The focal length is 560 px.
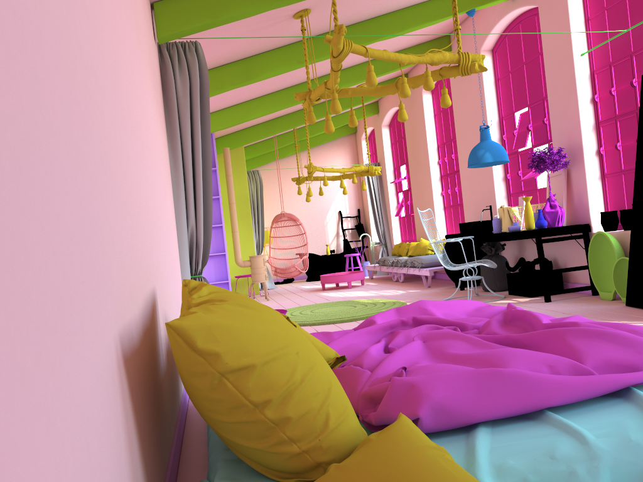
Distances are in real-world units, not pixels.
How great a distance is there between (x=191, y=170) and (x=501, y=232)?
14.5ft

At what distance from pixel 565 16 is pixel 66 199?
673cm

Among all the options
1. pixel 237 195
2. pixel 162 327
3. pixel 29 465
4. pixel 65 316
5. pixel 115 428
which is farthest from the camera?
pixel 237 195

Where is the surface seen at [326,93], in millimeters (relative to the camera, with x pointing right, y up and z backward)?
(55, 1586, -5746)

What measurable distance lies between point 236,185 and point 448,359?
9530mm

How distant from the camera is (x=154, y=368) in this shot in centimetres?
209

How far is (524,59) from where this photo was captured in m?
7.59

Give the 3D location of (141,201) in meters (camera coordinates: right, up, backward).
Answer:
(-0.74, 0.19, -2.28)

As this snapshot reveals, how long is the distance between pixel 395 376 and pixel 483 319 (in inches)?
43.9

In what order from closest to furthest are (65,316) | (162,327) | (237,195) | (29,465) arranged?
(29,465) < (65,316) < (162,327) < (237,195)

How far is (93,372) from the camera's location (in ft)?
3.64

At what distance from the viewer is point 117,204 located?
5.38 feet

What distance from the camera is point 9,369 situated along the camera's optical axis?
26.6 inches

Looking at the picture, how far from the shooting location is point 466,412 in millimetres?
1862

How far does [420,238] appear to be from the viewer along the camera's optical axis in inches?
451

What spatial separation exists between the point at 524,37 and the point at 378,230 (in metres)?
6.59

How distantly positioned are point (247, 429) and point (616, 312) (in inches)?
179

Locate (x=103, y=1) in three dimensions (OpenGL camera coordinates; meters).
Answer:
(-0.71, 0.80, -1.81)

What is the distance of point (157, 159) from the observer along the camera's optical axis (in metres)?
3.40

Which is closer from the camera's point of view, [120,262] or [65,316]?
[65,316]

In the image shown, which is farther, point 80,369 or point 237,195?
point 237,195

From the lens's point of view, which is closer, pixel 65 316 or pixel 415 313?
pixel 65 316

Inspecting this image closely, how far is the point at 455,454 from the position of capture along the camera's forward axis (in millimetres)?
1733
